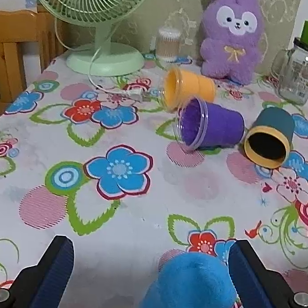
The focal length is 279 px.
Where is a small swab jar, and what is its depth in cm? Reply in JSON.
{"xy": [169, 43], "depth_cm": 60.0}
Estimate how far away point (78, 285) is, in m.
0.232
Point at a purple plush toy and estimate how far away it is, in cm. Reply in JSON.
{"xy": [232, 36], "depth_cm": 52.3}
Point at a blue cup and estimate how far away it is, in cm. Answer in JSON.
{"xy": [185, 303], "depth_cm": 15.5}
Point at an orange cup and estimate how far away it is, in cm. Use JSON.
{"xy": [187, 83], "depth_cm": 42.1}
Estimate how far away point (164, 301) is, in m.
0.154
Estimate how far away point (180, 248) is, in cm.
27.3
